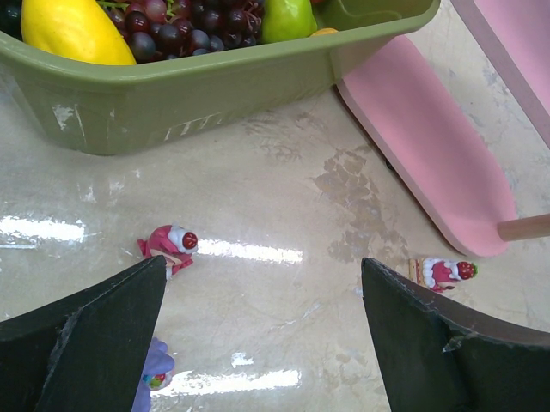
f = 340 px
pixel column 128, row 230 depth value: 30.2 cm
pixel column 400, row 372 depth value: 10.0 cm
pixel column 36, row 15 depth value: 19.8 cm
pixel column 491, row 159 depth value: 52.8 cm
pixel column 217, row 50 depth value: 30.2 cm
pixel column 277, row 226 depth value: 36.8 cm
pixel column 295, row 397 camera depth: 33.4 cm
